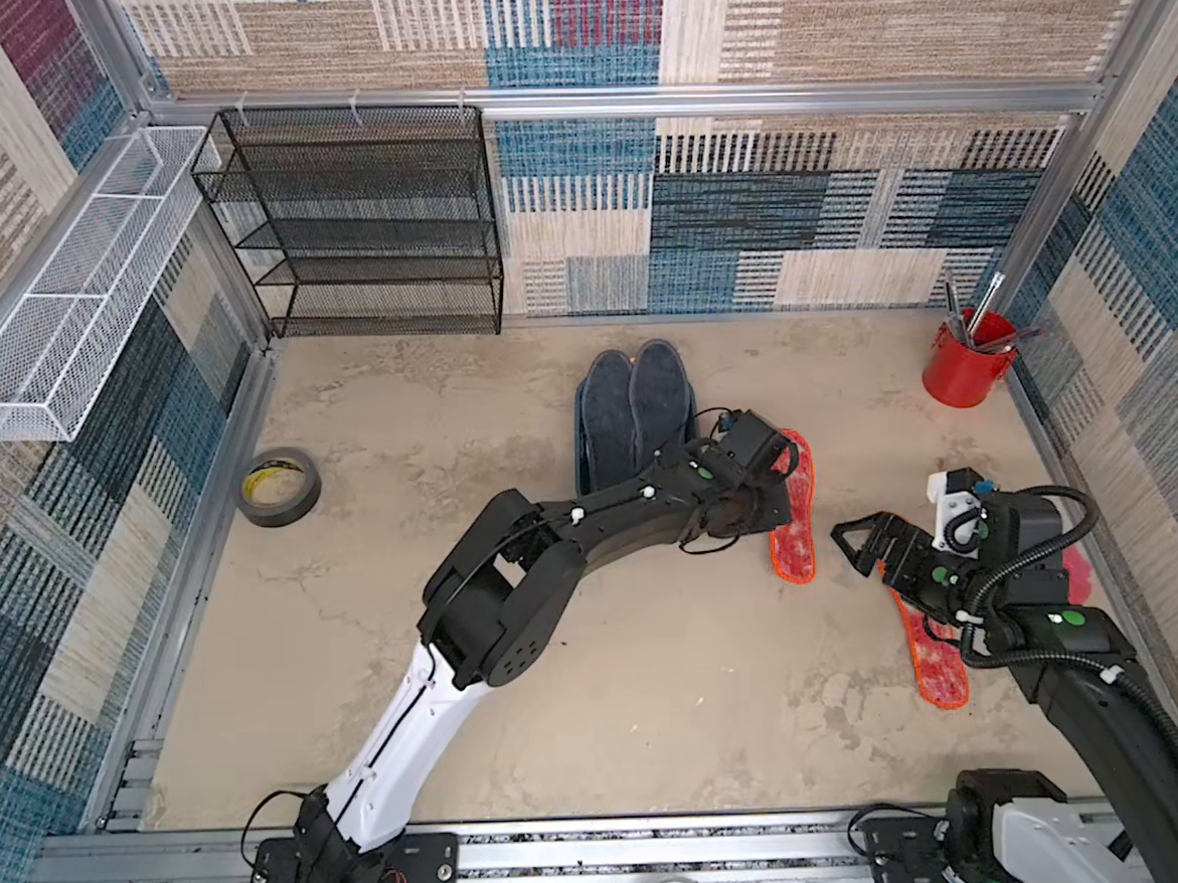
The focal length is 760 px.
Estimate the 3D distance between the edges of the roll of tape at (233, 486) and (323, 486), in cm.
11.9
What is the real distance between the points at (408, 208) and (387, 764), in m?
0.757
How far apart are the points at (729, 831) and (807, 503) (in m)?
0.403
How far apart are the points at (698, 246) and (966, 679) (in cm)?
68.2
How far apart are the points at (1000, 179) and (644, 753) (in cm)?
90.5
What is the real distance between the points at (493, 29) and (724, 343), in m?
0.570
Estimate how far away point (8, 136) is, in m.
0.742
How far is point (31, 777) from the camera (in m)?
0.761
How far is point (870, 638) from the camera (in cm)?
89.9
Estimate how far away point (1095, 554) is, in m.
1.016
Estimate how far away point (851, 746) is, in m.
0.827
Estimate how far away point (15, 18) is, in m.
0.757
